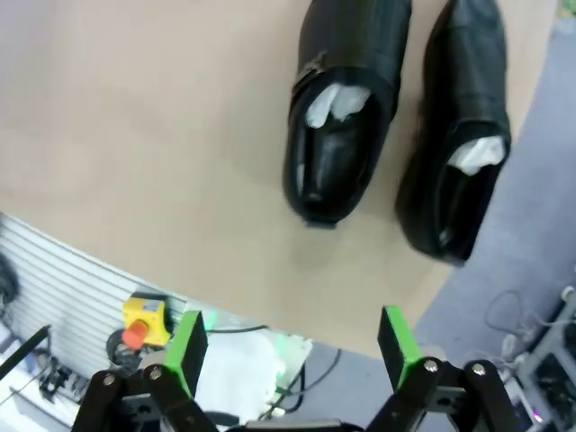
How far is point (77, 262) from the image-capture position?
21.58 inches

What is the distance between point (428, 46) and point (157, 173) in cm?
30.8

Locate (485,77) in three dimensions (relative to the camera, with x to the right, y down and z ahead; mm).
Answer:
(163, -119, 216)

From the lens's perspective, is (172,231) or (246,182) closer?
(246,182)

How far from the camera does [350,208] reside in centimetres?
24.4

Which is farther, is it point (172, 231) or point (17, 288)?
point (17, 288)

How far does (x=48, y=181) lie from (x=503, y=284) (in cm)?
174.8

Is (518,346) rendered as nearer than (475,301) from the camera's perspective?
No

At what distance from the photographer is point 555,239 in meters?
1.247

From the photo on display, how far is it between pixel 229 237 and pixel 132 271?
145 millimetres

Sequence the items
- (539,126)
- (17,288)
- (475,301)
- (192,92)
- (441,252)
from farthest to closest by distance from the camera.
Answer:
(475,301)
(539,126)
(17,288)
(192,92)
(441,252)

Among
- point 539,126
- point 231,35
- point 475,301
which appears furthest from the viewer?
point 475,301

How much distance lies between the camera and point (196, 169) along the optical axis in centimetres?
32.9

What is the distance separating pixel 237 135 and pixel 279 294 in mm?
188

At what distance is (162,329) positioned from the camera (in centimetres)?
51.7

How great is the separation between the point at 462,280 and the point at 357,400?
0.871m

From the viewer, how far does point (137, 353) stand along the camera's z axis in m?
0.594

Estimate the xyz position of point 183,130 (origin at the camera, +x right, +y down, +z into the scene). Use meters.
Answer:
(-0.106, -0.094, 0.313)

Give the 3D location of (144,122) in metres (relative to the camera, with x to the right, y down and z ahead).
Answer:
(-0.151, -0.105, 0.312)

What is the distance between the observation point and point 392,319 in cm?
11.7

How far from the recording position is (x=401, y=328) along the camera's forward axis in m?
0.111

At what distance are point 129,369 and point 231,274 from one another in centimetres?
43.7

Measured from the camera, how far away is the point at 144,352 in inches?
23.30
